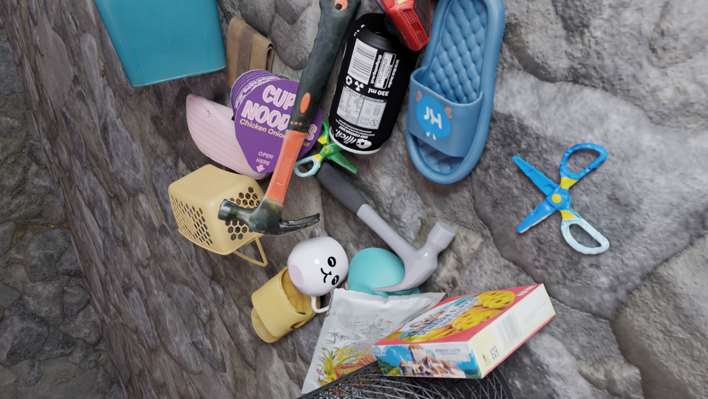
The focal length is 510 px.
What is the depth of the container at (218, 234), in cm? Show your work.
Opposite edges: (216, 166), (216, 253)
True size ≈ 15.7 cm
Size in pixels = 253 - 166 = 87 px
Distance from the camera = focal length × true size / size in pixels = 510 × 15.7 / 87 = 92.0 cm
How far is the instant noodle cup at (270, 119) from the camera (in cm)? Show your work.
Opposite edges: (265, 70), (265, 173)
True size ≈ 14.9 cm
Size in pixels = 173 - 70 = 103 px
Distance from the camera = focal length × true size / size in pixels = 510 × 14.9 / 103 = 73.8 cm
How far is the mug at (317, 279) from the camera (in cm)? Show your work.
Opposite edges: (318, 236), (317, 312)
True size ≈ 11.9 cm
Size in pixels = √((318 - 317)² + (312 - 236)²) = 76 px
Distance from the camera = focal length × true size / size in pixels = 510 × 11.9 / 76 = 79.9 cm
